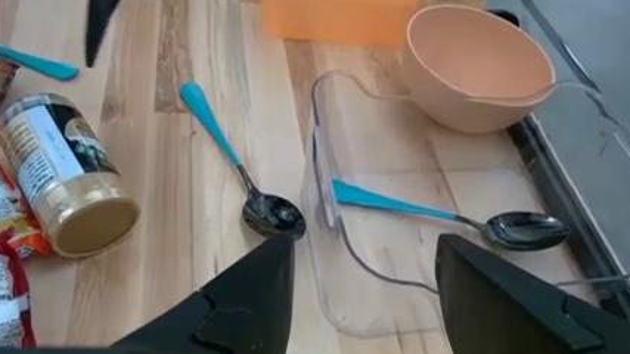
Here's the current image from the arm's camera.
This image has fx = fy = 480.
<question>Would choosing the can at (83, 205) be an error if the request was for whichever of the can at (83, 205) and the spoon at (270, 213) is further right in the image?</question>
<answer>yes</answer>
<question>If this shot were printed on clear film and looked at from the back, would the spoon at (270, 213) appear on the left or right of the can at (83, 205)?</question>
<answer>left</answer>
